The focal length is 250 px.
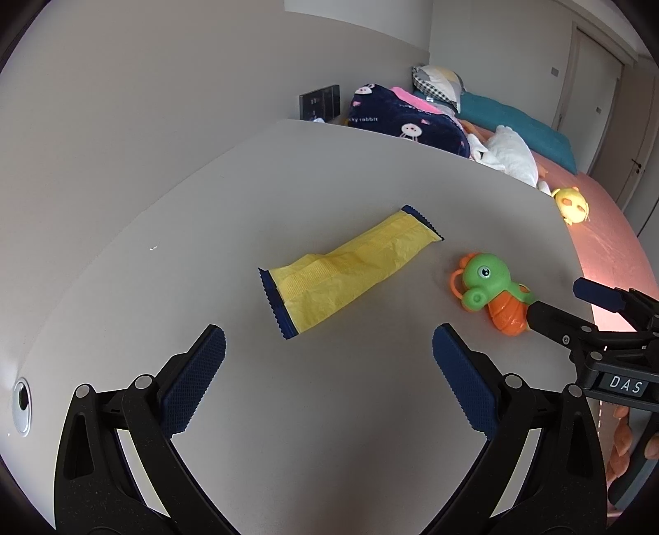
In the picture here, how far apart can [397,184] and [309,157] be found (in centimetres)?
11.4

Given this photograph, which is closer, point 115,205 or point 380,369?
point 380,369

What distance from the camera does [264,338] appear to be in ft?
0.474

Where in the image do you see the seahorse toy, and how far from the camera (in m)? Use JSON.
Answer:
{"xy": [494, 292], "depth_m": 0.143}

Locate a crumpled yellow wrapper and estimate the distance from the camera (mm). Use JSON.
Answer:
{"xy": [350, 268], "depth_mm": 155}

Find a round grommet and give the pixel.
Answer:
(20,405)

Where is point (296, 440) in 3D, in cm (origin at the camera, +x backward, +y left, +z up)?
(-10.6, 1.8, -9.1)

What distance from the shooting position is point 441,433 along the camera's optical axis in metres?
0.106

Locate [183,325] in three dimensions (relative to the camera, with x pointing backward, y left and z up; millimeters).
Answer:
(-146, 99, -42)

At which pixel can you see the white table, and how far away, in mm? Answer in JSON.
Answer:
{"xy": [329, 173], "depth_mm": 271}

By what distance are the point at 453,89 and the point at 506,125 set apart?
456 millimetres

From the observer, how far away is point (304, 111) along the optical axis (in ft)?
1.447

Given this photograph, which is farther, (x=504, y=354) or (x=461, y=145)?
(x=461, y=145)

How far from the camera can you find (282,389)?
4.90 inches

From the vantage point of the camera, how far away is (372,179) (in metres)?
0.266

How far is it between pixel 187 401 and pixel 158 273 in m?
0.145

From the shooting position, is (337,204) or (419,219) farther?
(337,204)

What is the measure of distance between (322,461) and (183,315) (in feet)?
0.417

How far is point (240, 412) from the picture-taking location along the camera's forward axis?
114mm

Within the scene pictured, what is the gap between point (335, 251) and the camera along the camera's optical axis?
6.94 inches

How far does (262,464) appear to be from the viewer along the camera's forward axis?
3.76 inches
